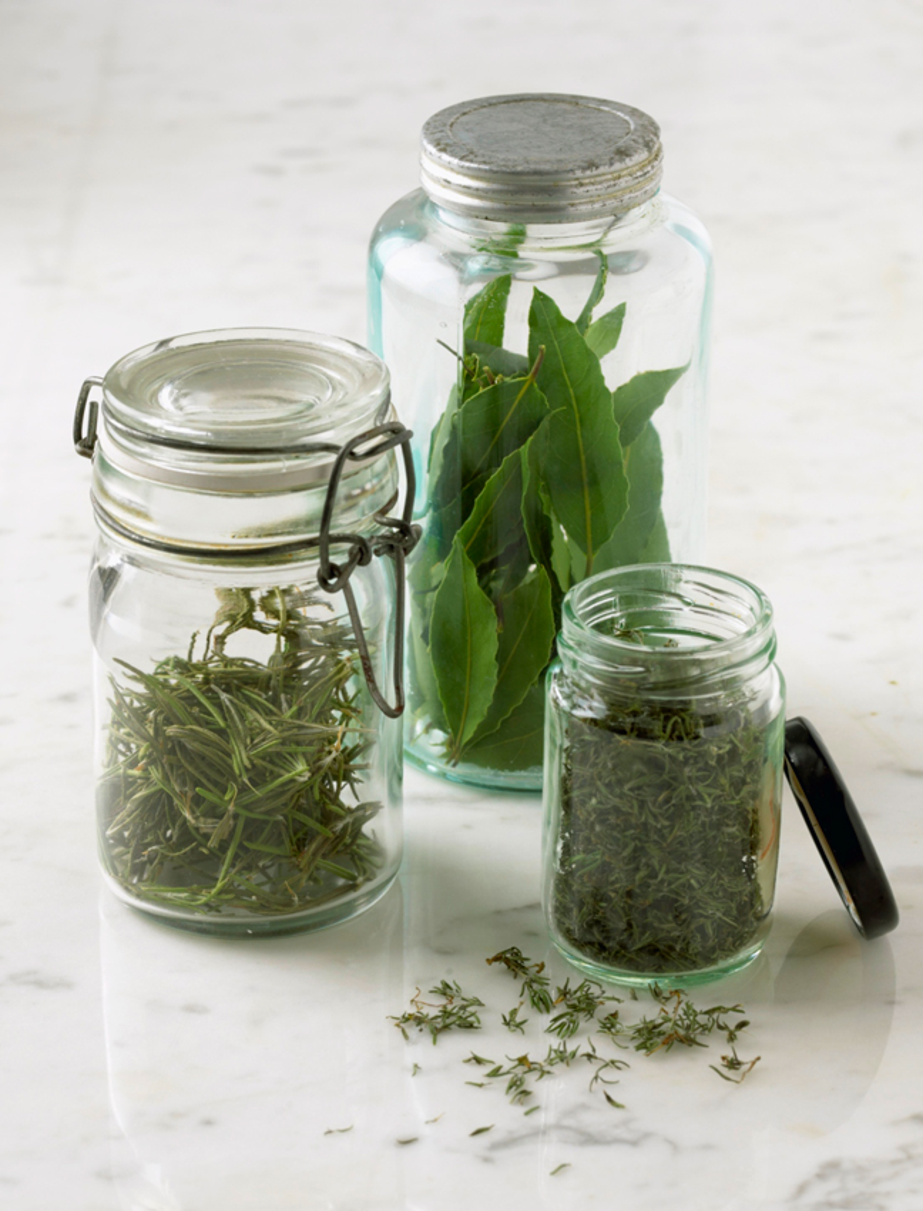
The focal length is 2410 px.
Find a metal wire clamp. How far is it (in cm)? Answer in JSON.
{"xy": [369, 549], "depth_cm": 60.1}
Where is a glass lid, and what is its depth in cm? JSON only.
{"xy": [240, 403], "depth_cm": 60.4}
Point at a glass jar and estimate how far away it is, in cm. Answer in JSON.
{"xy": [534, 396], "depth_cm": 64.5}
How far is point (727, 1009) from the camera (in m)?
0.61
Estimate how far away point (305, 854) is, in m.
0.62
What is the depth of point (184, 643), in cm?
61.9
